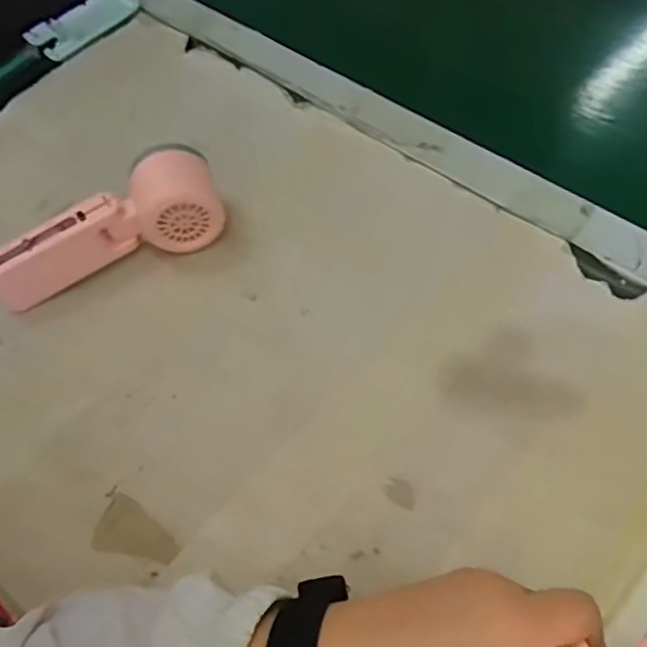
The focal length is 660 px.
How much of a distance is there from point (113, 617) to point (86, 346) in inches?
8.31

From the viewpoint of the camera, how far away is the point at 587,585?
0.33 metres

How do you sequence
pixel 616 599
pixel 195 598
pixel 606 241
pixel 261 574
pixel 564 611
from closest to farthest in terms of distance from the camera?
1. pixel 564 611
2. pixel 195 598
3. pixel 616 599
4. pixel 261 574
5. pixel 606 241

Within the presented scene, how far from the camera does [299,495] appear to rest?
384 mm

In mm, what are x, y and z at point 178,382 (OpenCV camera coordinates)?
(-91, 39, 429)

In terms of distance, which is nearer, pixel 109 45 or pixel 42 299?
pixel 42 299

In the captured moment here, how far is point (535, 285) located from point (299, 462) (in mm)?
198

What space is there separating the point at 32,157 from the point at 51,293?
6.35 inches

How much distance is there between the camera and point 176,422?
0.42 meters

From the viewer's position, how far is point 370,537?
1.170 ft

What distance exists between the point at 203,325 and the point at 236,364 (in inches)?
1.56

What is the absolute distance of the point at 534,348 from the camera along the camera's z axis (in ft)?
1.35

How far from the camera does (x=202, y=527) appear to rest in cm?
38.2

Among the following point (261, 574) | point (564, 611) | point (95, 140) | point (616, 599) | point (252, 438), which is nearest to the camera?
point (564, 611)

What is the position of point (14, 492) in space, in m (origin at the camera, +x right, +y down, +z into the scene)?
(-0.191, 0.107, 0.421)

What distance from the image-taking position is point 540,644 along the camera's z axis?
23.9 centimetres

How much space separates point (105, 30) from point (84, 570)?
0.53m

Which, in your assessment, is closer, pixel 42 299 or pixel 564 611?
pixel 564 611

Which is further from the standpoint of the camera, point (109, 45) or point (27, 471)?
point (109, 45)

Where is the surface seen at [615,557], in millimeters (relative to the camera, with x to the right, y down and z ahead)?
(157, 125, 332)

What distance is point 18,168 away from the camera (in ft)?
1.94

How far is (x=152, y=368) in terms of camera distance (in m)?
0.43

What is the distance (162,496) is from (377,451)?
134 millimetres
